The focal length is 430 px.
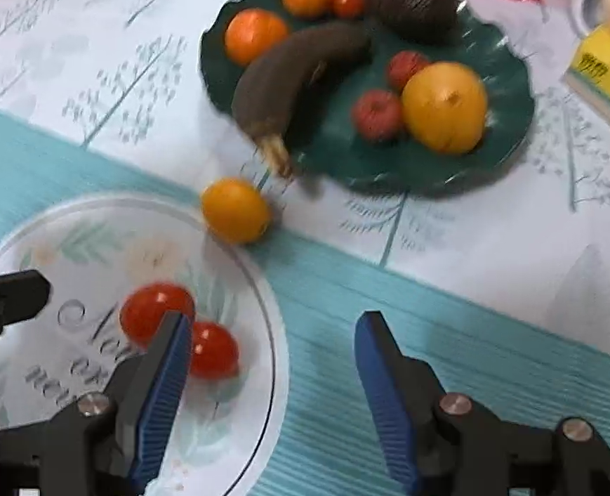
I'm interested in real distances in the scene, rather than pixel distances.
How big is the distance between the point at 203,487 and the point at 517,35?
42.8 cm

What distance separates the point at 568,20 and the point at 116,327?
0.52m

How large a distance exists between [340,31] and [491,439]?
0.860 feet

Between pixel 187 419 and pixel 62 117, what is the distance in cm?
23.1

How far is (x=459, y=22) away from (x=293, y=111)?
0.625ft

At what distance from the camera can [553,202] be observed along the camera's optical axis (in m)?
0.25

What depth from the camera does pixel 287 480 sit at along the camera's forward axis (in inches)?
6.83

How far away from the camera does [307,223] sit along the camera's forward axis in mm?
235

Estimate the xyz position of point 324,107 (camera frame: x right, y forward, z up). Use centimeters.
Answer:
(1.3, 26.5, 9.0)

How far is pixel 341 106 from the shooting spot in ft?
0.88

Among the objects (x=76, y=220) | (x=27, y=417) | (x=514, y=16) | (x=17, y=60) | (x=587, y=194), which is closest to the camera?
(x=27, y=417)

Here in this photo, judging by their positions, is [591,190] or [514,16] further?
[514,16]

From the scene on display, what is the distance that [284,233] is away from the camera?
231mm

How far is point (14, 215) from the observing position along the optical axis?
0.23 m

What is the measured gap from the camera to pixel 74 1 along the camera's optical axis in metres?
0.35

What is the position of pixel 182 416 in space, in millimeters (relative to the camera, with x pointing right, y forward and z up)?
(-56, 185, -80)

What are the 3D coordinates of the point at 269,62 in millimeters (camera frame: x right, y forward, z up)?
(-19, 227, 105)

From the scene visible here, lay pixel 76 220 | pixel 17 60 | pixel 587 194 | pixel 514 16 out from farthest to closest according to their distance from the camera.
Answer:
pixel 514 16
pixel 17 60
pixel 587 194
pixel 76 220

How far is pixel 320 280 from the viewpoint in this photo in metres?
0.22

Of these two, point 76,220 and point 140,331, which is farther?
point 76,220

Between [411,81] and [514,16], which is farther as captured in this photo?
[514,16]

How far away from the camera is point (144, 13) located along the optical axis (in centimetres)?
33.2

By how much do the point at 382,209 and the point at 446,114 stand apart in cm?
6.5
